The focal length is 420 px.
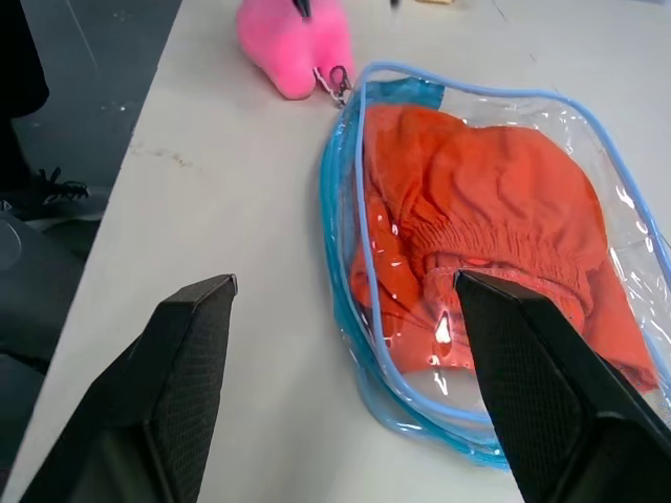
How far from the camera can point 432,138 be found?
0.272m

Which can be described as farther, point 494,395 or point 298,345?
point 298,345

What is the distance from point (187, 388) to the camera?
0.218 feet

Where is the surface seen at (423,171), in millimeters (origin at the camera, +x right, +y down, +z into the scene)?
(59, -49, 256)

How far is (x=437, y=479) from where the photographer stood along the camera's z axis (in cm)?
18.3

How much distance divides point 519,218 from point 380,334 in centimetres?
12.2

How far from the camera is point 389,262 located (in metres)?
0.217

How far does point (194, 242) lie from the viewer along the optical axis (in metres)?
0.241

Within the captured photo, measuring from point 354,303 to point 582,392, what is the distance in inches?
5.71

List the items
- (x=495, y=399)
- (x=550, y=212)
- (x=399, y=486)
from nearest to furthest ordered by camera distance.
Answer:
(x=495, y=399)
(x=399, y=486)
(x=550, y=212)

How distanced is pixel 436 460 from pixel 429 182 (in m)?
0.152

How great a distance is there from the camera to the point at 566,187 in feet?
0.877

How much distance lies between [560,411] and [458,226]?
0.178 metres

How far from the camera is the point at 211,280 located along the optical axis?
0.100 meters

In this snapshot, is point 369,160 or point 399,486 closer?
point 399,486

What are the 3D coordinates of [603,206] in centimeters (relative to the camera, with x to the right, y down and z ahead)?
(20.5, -3.2, 30.3)

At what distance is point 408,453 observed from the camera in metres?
0.188

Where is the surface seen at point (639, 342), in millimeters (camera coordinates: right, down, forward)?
(170, 50, 222)

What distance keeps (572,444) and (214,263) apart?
0.201 meters

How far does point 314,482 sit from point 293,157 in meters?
0.204

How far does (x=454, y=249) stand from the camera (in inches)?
8.71

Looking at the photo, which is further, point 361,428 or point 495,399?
point 361,428

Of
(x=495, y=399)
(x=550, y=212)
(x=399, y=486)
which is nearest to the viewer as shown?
(x=495, y=399)
